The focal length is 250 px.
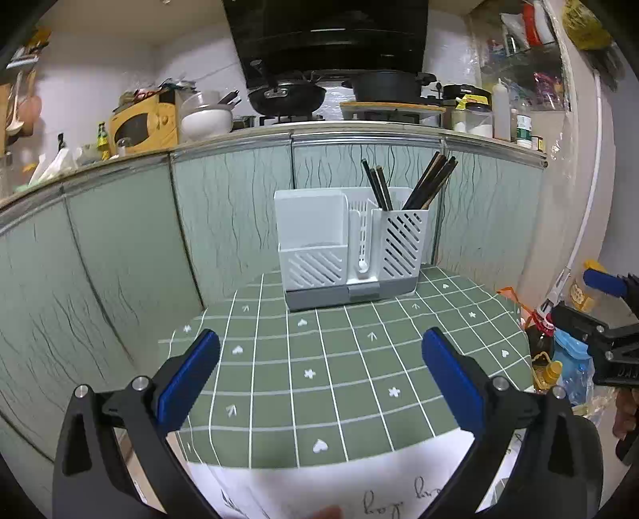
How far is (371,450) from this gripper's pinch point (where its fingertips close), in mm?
176

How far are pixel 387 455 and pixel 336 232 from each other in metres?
0.305

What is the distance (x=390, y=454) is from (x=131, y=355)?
0.736m

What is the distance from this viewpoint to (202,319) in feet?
1.234

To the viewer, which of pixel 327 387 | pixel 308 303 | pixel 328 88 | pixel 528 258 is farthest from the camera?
pixel 328 88

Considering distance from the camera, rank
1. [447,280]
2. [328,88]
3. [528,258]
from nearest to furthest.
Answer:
1. [447,280]
2. [528,258]
3. [328,88]

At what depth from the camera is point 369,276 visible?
0.405 m

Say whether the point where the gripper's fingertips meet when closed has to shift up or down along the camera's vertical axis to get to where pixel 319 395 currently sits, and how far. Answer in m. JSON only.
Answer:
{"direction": "down", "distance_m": 0.120}

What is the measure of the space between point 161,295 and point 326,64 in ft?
4.056

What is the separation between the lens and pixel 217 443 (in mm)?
196

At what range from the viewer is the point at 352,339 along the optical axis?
0.341m

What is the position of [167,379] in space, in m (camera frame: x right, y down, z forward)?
(-0.054, 0.041, 0.068)

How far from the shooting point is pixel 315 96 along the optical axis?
80.2cm

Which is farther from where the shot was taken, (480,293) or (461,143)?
(461,143)

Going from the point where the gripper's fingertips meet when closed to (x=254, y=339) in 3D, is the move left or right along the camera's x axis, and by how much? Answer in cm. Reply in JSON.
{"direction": "left", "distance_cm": 9.6}

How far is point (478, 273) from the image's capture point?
0.754 m

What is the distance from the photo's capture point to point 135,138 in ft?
2.576

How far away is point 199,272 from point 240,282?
0.183 meters

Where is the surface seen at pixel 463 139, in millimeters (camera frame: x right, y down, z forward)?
(428, -371, 565)

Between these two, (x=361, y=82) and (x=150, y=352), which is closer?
(x=150, y=352)

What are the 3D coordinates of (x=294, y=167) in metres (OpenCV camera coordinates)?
(-0.074, -0.287, 0.686)

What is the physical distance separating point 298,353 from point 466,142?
716 millimetres

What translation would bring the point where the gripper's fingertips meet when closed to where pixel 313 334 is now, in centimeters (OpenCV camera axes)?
(-0.8, 6.9, 22.1)

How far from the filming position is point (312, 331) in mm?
358

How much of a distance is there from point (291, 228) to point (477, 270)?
28.33 inches

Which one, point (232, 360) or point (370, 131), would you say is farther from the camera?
point (370, 131)

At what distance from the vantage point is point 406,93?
713 millimetres
